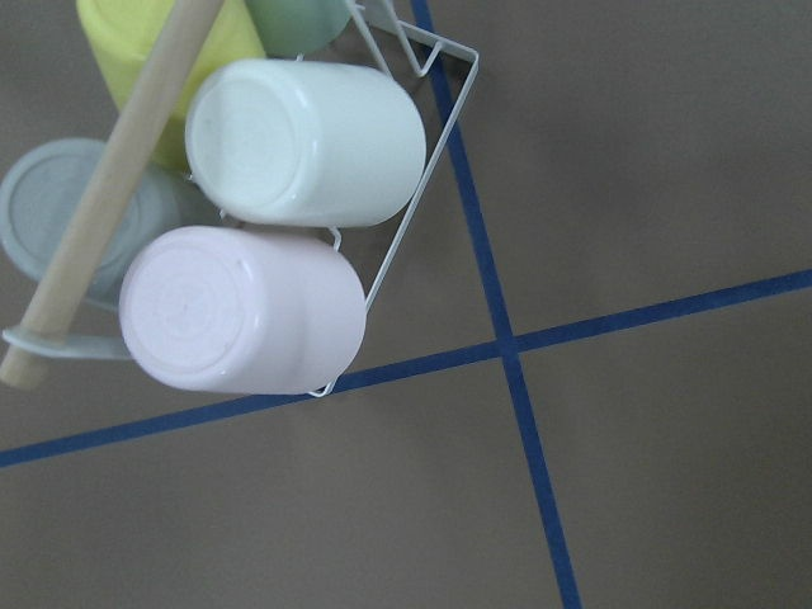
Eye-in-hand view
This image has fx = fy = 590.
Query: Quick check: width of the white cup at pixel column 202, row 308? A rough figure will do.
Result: 0.06 m
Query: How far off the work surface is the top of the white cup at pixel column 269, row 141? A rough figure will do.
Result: 0.16 m
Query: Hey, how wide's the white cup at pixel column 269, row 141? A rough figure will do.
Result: 0.06 m
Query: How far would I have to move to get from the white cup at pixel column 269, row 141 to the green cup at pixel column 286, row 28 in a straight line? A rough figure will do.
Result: 0.10 m
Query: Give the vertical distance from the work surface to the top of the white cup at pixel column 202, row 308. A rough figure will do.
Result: 0.16 m
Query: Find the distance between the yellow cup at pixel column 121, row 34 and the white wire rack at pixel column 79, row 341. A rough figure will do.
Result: 0.11 m
